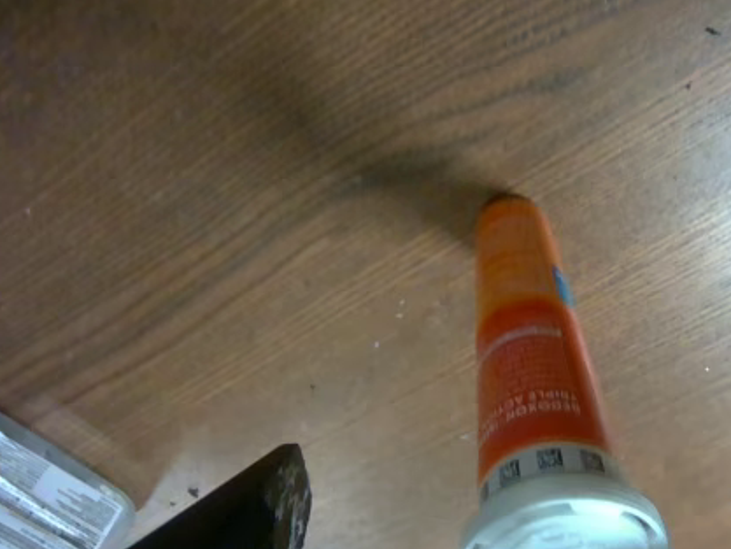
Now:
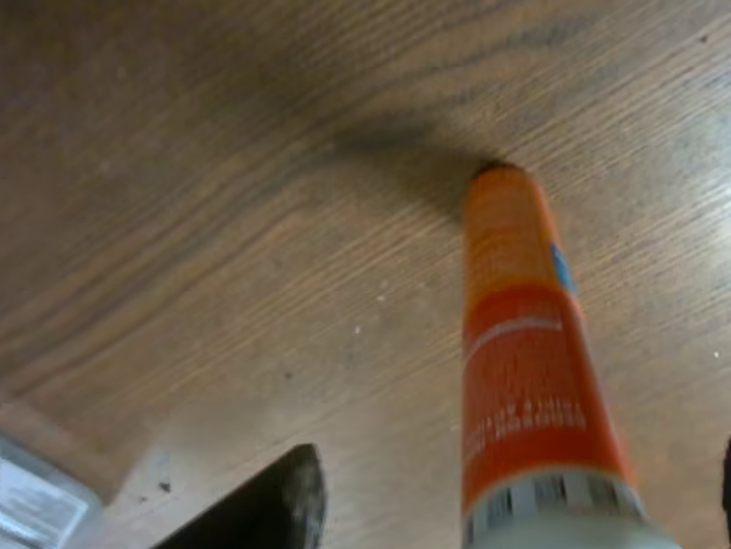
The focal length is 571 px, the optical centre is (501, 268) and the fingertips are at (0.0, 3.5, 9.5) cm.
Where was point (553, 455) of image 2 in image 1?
[553, 433]
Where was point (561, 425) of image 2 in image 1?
[560, 410]
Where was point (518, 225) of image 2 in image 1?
[524, 248]
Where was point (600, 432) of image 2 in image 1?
[593, 420]
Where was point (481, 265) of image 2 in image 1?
[491, 283]
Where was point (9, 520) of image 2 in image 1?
[55, 518]
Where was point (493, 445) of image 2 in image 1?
[504, 427]
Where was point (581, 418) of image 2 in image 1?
[576, 406]
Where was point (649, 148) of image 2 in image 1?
[641, 181]
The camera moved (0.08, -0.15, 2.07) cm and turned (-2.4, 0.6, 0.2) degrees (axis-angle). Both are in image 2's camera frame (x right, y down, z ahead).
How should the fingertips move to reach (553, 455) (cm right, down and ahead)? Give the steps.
In image 1: (553, 433)
Lens distortion: small
Without the rotation = (553, 433) rotated by (2.4, -0.6, -0.2) degrees = (547, 407)
Shift in y = 407 - 455 = -48 px
Pixels from centre = 407 - 268 = 139 px
Depth = (focal length * move down - pixels from centre * move ahead) / shift = (571 * (-0.15) - 139 * 2.07) / (-48) = (-85.65 - 287.73) / (-48) = -373.38 / (-48) = 7.8 cm
Right of the camera = (x - centre x) * depth / focal length = (553 - 501) * 7.8 / 571 = 0.7 cm
Down from the camera = (y - centre y) * depth / focal length = (455 - 268) * 7.8 / 571 = 2.6 cm
Offset = (right, down, depth) - fingertips = (0.7, 2.6, 7.8) - (0.0, 3.5, 9.5) = (0.7, -0.9, -1.7) cm
If I closed now, would that point be between the fingertips? maybe
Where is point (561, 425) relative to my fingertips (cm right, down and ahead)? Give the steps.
In image 1: (560, 410)
Lens distortion: small
Without the rotation = (560, 410) rotated by (2.4, -0.6, -0.2) degrees = (554, 385)
Shift in y = 385 - 425 = -40 px
Pixels from centre = 385 - 268 = 117 px
Depth = (focal length * move down - pixels from centre * move ahead) / shift = (571 * (-0.15) - 117 * 2.07) / (-40) = (-85.65 - 242.19) / (-40) = -327.84 / (-40) = 8.2 cm
Right of the camera = (x - centre x) * depth / focal length = (561 - 501) * 8.2 / 571 = 0.9 cm
Down from the camera = (y - centre y) * depth / focal length = (425 - 268) * 8.2 / 571 = 2.3 cm
Offset = (right, down, depth) - fingertips = (0.9, 2.3, 8.2) - (0.0, 3.5, 9.5) = (0.9, -1.2, -1.3) cm
If I closed now, would that point be between the fingertips? maybe
